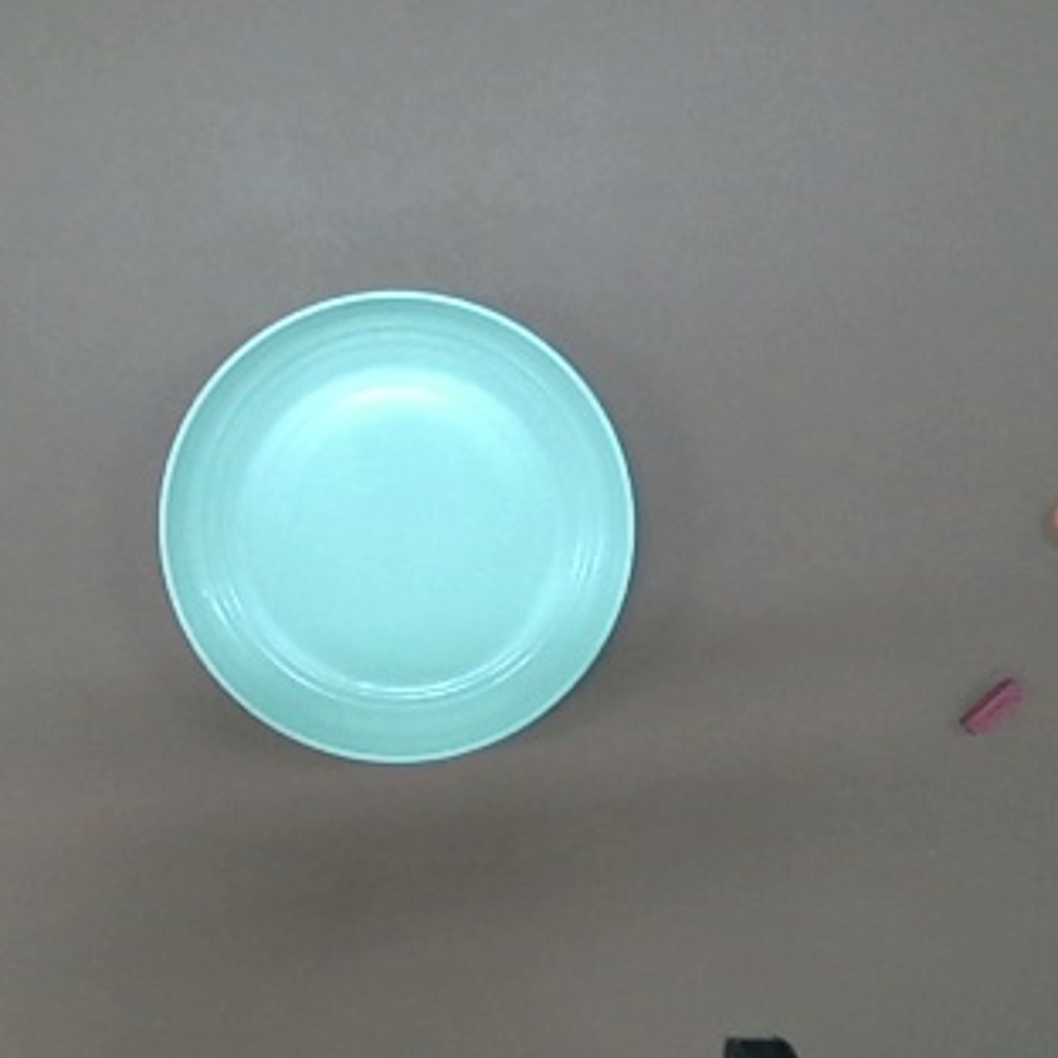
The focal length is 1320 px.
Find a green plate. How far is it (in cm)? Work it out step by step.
Pixel: (401, 527)
Edge pixels: (157, 529), (635, 529)
Apparent size = 635 - 157 = 478 px
True size ≈ 19.9 cm
Depth = focal length × true size / apparent size = 1320 × 19.9 / 478 = 55.0 cm
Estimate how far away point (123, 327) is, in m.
0.562
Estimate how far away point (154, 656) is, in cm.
58.2
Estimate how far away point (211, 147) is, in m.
0.551
